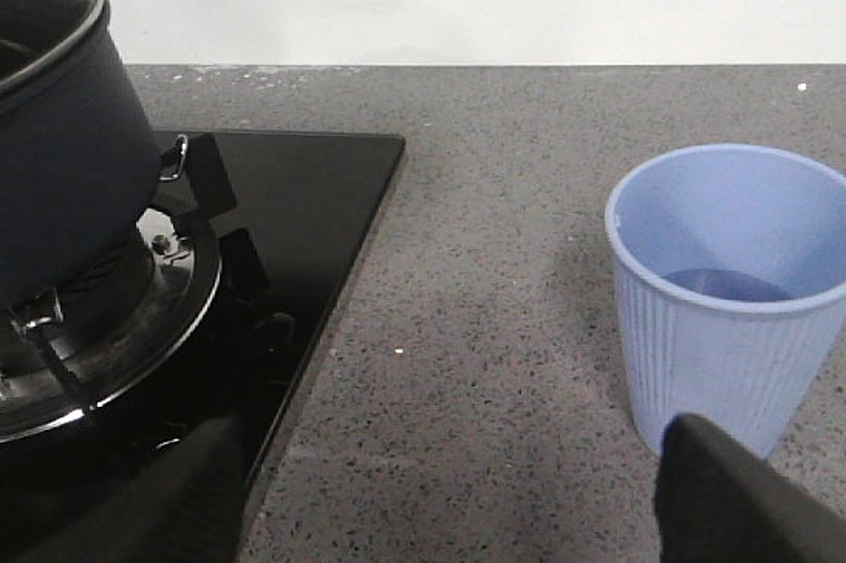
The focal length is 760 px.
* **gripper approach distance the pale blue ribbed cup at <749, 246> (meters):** 0.165
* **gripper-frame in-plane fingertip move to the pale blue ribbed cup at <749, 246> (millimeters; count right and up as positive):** (108, -21)
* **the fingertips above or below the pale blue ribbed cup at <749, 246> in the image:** below
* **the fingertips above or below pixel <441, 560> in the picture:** above
